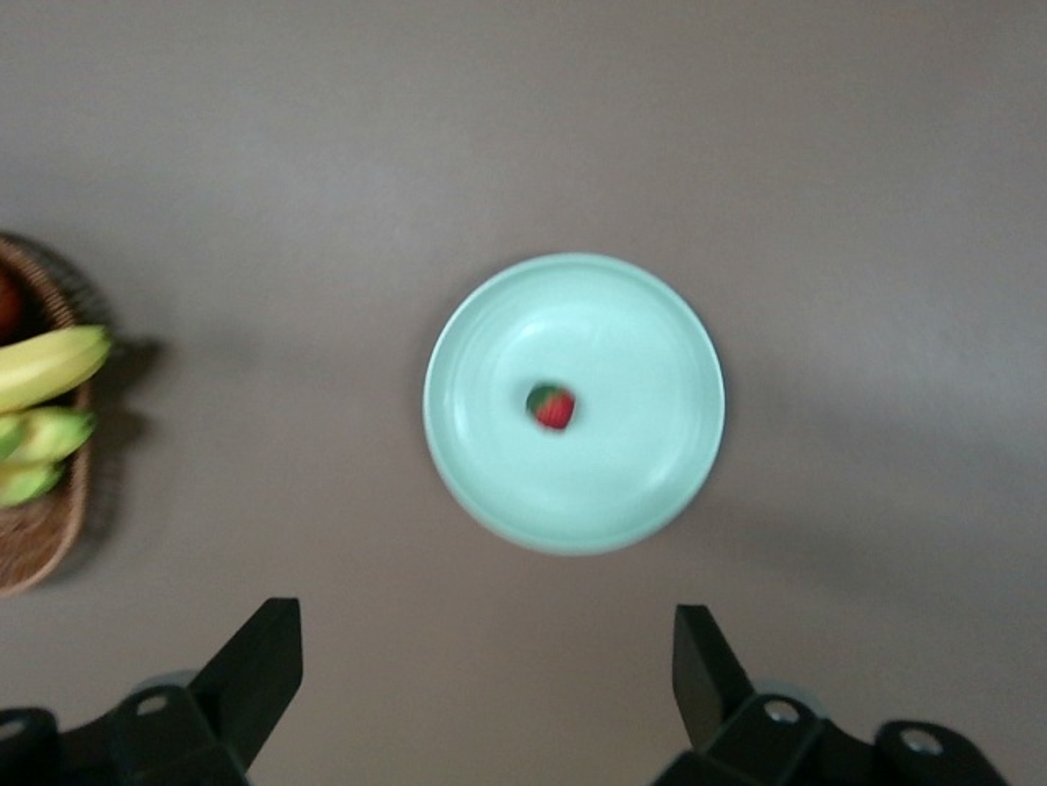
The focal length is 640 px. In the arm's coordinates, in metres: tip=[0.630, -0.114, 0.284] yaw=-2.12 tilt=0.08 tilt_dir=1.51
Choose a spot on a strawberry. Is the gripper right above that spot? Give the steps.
Strawberry: at (550, 402)
Where the gripper would land: (544, 437)
Gap right in the image ≈ 0.005 m
Gap up in the image ≈ 0.026 m
Image right, in the arm's axes = (cos(yaw), sin(yaw)) = (cos(-2.12), sin(-2.12)) = (-0.522, -0.853)
Image up, in the arm's axes = (-sin(yaw), cos(yaw)) = (0.853, -0.522)
Move = gap right * image right + gap up * image up = 0.005 * (-0.522, -0.853) + 0.026 * (0.853, -0.522) = (0.020, -0.018) m
Target = tip + move = (0.630, -0.114) + (0.020, -0.018) = (0.650, -0.132) m
Distance to move = sqrt(0.020^2 + (-0.018)^2) = 0.027 m
Lined up (within 0.02 m)? 0.027 >= 0.02, so no
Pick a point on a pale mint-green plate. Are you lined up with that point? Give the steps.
Pale mint-green plate: at (586, 323)
Where the gripper would land: (544, 437)
Gap right in the image ≈ 0.029 m
Gap up in the image ≈ 0.079 m
Image right, in the arm's axes = (cos(yaw), sin(yaw)) = (cos(-2.12), sin(-2.12)) = (-0.522, -0.853)
Image up, in the arm's axes = (-sin(yaw), cos(yaw)) = (0.853, -0.522)
Move = gap right * image right + gap up * image up = 0.029 * (-0.522, -0.853) + 0.079 * (0.853, -0.522) = (0.052, -0.066) m
Target = tip + move = (0.630, -0.114) + (0.052, -0.066) = (0.682, -0.180) m
Distance to move = sqrt(0.052^2 + (-0.066)^2) = 0.084 m
Lined up (within 0.02 m)? 0.084 >= 0.02, so no
